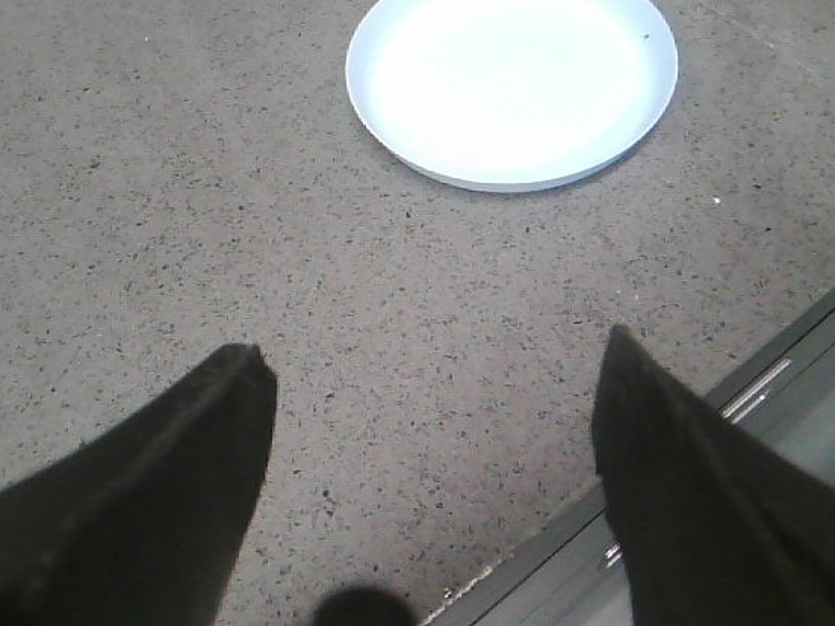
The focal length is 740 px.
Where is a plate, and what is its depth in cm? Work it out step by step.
Location: (509, 73)
Edges: (347, 72), (676, 72)
Size in pixels = 676 - 347 = 329 px
Real size ≈ 18.2 cm
Distance = focal length · real size / size in pixels = 740 · 18.2 / 329 = 40.9 cm
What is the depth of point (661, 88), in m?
0.399
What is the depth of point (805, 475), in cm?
8.0
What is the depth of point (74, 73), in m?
0.467
